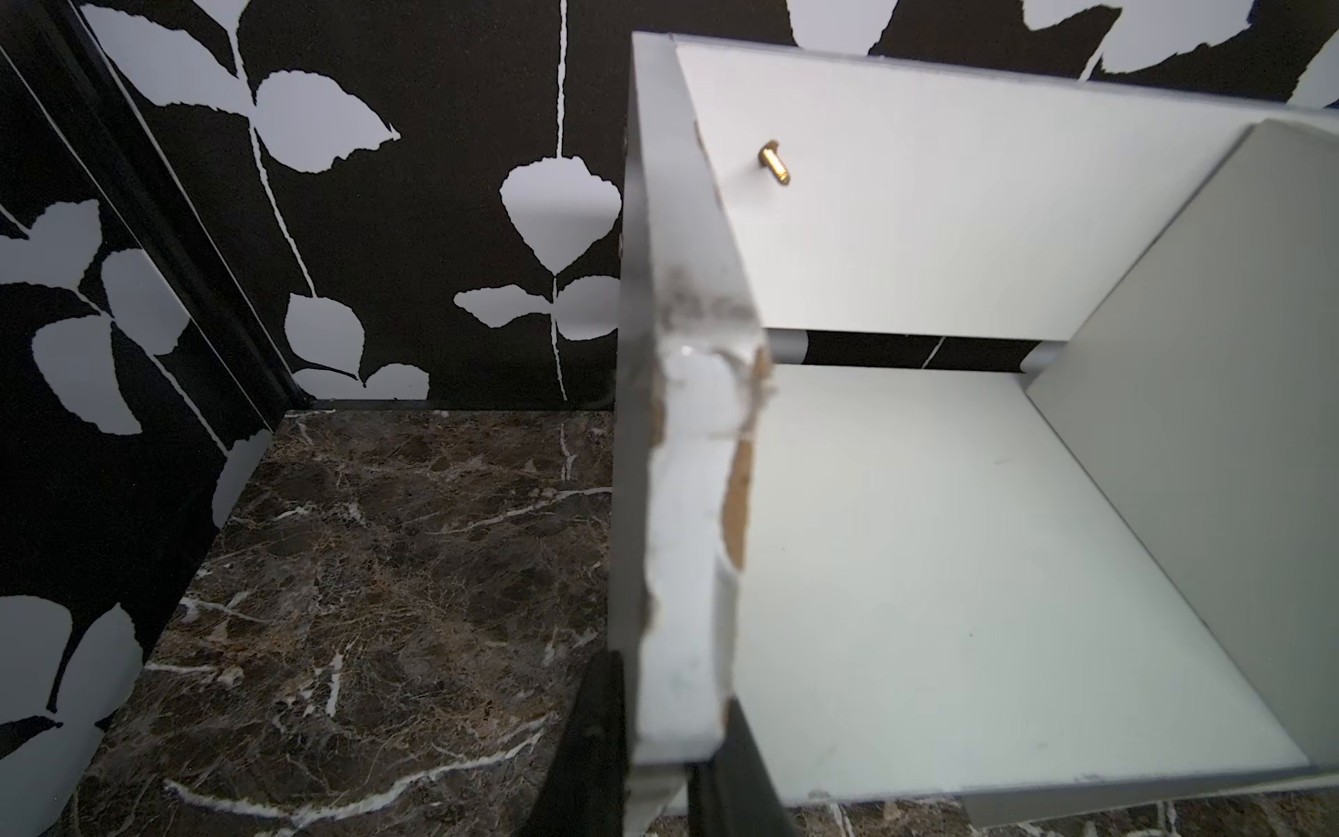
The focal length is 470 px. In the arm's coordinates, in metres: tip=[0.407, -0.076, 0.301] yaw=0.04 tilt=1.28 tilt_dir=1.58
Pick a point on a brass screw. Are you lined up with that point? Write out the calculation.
Brass screw: pixel (769, 158)
Spot straight below the gripper: (658, 671)
Error right in the image ≈ 0.026 m
Error up in the image ≈ 0.111 m
Image right, in the arm's axes = (cos(yaw), sin(yaw)) = (cos(0.04), sin(0.04)) = (0.999, 0.040)
Image up, in the arm's axes = (-sin(yaw), cos(yaw)) = (-0.040, 0.999)
Move = error right · image right + error up · image up = 0.026 · (0.999, 0.040) + 0.111 · (-0.040, 0.999) = (0.022, 0.112) m
Goal = tip + move = (0.407, -0.076) + (0.022, 0.112) = (0.429, 0.036) m
Length of the move = √(0.022² + 0.112²) = 0.114 m
Lined up (within 0.02 m)? 0.114 ≥ 0.02, so no
